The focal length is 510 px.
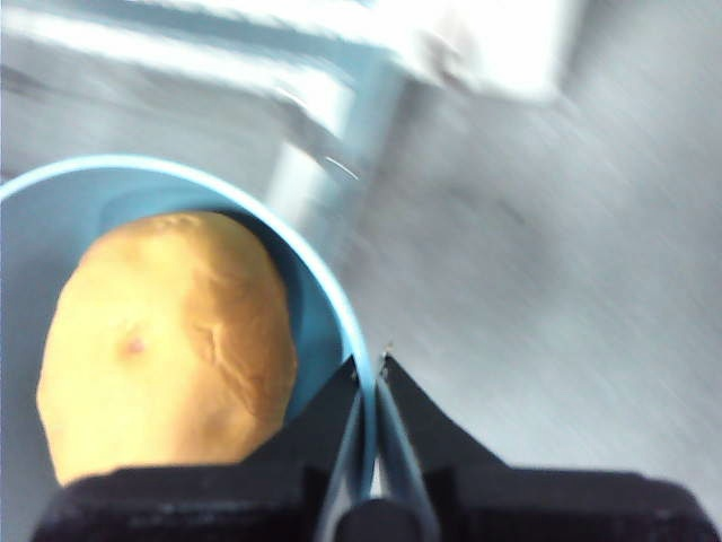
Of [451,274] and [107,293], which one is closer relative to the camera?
[107,293]

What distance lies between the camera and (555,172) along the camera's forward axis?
0.809 feet

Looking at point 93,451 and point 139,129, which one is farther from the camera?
point 139,129

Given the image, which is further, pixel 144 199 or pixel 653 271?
pixel 653 271

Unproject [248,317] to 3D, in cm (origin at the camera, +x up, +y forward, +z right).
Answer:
(-1.3, 13.0, -3.1)

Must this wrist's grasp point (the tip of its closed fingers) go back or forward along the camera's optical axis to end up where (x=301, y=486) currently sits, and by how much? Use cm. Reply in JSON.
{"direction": "back", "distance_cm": 7.8}

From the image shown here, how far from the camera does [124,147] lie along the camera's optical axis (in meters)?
0.324

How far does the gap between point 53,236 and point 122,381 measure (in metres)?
0.055

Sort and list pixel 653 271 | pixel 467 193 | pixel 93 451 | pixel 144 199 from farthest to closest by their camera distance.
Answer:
1. pixel 467 193
2. pixel 653 271
3. pixel 144 199
4. pixel 93 451

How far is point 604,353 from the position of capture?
0.751 feet

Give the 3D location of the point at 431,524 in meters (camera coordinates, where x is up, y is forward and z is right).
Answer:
(-0.034, 0.068, 0.008)

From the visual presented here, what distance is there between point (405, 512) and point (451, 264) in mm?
197

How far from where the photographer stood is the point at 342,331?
0.464 ft

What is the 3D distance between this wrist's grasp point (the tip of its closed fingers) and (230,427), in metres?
0.037

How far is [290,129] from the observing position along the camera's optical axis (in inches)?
11.49

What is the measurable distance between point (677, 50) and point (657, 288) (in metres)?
0.113

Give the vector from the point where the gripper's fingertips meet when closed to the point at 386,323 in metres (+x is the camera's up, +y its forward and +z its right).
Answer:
(-0.002, 0.125, 0.008)

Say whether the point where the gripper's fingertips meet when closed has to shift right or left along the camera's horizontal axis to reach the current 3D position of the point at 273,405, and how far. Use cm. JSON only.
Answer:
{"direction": "left", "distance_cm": 2.4}

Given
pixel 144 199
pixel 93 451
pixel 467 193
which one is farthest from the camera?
pixel 467 193

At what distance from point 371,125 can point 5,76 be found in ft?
0.932

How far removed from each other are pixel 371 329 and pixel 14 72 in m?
0.323

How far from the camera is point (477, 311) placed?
24.7 cm

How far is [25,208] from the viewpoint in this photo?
13.7cm

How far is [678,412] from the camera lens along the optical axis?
0.713ft

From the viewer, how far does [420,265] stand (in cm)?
25.8

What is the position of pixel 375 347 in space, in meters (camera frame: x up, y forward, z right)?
(-0.040, 0.259, 0.003)

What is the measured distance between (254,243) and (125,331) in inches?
1.57
